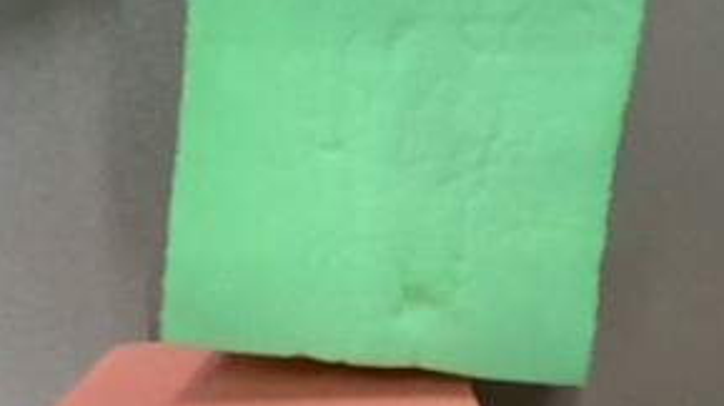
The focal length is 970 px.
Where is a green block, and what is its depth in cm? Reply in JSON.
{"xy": [412, 73], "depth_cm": 12.4}
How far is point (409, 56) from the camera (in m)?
0.124
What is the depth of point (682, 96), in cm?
19.1
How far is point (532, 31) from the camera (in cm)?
12.3
